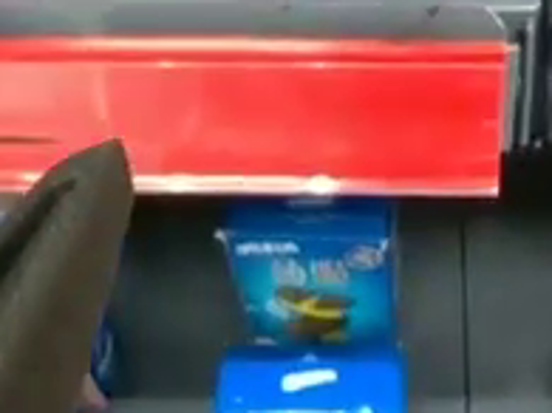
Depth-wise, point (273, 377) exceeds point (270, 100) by 27 cm.
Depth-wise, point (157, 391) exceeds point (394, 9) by 41 cm.
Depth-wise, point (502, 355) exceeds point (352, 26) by 39 cm.
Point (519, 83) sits 22 cm from the camera.
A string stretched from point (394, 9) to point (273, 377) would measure 31 cm.
